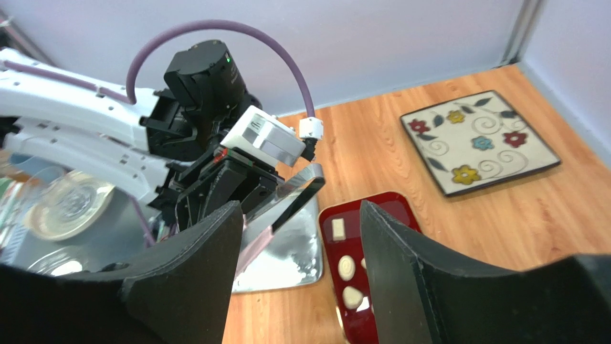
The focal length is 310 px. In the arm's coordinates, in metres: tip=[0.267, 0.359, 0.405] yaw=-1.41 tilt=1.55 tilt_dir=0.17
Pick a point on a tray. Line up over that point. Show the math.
Tray: pixel (344, 207)
Where the gripper would land: below the picture
Offset right in the picture: about 0.020 m
Offset up in the picture: about 0.223 m
Picture right, in the arm's axes = (cos(yaw), sin(yaw)) = (cos(-1.41), sin(-1.41)) = (0.160, -0.987)
Picture up, in the arm's axes = (-sin(yaw), cos(yaw)) = (0.987, 0.160)
Move = offset right * picture right + offset up * picture up = 0.020 * (0.160, -0.987) + 0.223 * (0.987, 0.160) = (0.223, 0.016) m
New position = tip + move = (0.267, 0.359) + (0.223, 0.016) = (0.490, 0.375) m
Length of the move = sqrt(0.223^2 + 0.016^2) = 0.224 m
Lined up before the move (within 0.02 m)? 0.224 >= 0.02, so no
